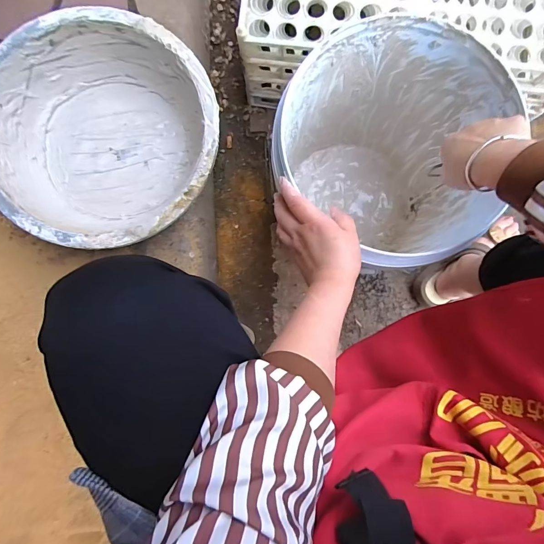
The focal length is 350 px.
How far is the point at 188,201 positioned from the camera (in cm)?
57.9

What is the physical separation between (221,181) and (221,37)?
1.094 ft

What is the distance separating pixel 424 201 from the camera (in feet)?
2.267

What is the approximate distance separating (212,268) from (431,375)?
18.26 inches

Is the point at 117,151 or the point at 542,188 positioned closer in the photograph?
the point at 542,188

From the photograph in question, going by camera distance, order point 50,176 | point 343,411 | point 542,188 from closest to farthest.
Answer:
point 542,188, point 343,411, point 50,176

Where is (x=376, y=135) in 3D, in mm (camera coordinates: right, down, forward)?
(210, -274, 718)

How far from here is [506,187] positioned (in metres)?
0.341

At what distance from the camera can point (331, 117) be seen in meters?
0.642

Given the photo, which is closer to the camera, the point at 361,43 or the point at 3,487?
the point at 361,43

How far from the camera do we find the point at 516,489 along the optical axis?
0.886 ft

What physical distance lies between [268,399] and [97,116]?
645mm

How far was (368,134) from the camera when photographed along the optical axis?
0.719m

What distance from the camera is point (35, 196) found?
1.977ft

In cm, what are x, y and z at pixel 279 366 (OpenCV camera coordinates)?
(0.6, 7.6, 28.6)

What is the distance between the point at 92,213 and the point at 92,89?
25.1cm

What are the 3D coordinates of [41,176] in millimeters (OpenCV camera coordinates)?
(-418, -173, 639)

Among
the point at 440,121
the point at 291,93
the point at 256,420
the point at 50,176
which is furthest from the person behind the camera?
the point at 50,176

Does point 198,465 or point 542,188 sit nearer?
point 198,465

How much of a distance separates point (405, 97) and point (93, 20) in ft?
1.740

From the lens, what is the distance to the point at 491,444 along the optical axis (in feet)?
1.002

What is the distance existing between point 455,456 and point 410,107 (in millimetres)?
534

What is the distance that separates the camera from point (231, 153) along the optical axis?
31.56 inches
